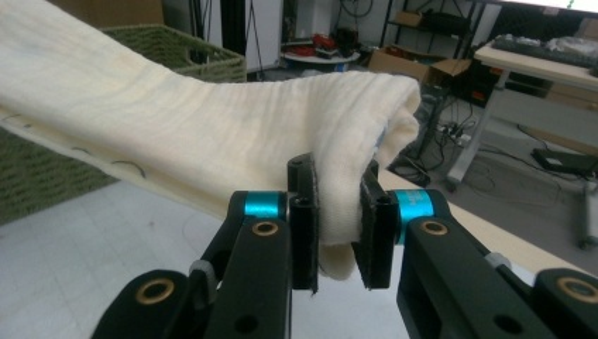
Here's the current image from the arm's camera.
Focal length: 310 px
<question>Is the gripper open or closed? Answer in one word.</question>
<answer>Closed</answer>
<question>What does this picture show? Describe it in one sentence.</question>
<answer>A black robotic gripper with blue accents pinches a cream-coloured piece of fabric in a cluttered room, with a green woven basket behind it.</answer>
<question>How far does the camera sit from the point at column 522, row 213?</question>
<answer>Around 141.5 cm.</answer>
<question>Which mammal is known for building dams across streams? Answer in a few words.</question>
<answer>The beaver</answer>
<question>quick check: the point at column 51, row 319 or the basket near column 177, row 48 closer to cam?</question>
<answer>The point at column 51, row 319.</answer>
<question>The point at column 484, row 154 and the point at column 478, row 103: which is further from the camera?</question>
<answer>The point at column 478, row 103.</answer>
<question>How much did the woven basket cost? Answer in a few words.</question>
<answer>The photo can't tell.</answer>
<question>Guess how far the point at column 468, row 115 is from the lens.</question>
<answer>Around 230.0 cm.</answer>
